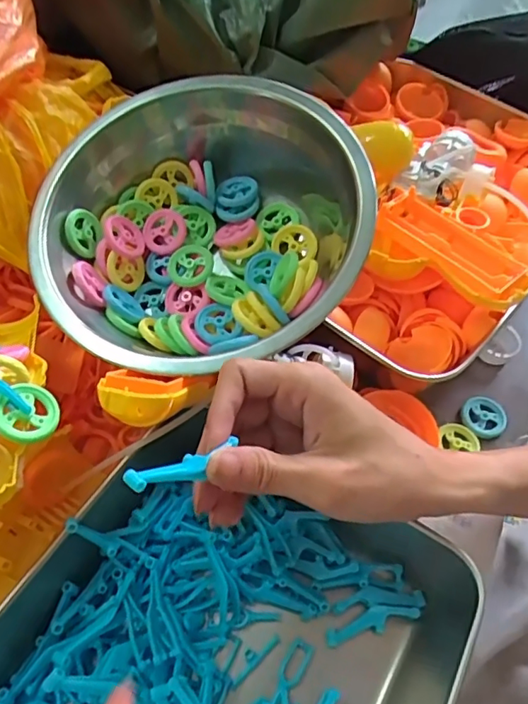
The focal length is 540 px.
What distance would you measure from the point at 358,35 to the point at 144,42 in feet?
0.54

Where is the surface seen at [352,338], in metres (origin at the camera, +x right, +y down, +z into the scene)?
(0.056, -0.009, 0.340)

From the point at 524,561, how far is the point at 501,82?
0.43 metres

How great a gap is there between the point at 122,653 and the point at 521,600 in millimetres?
285

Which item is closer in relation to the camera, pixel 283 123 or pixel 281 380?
pixel 281 380

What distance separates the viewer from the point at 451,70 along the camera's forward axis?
49.3 cm

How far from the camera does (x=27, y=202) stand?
13.21 inches

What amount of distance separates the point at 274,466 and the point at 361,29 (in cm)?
35.3

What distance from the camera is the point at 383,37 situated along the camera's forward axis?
0.43 metres

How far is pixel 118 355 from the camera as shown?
11.24 inches

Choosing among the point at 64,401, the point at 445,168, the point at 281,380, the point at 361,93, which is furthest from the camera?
the point at 361,93

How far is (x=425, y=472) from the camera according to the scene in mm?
250

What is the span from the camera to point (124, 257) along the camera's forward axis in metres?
0.35

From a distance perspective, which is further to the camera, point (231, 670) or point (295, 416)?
point (231, 670)

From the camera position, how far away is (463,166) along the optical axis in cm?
39.7

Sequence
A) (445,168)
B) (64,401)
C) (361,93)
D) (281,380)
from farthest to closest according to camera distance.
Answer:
(361,93)
(445,168)
(64,401)
(281,380)

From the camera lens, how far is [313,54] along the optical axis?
1.371 feet

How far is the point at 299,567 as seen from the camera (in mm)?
310

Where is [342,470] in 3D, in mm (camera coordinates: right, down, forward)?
(34, 52, 237)

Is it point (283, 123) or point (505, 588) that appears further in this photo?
point (505, 588)

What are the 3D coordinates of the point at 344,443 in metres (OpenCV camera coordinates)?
(0.036, 0.041, 0.245)

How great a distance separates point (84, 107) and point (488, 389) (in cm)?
34.2

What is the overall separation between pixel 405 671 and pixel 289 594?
2.83 inches
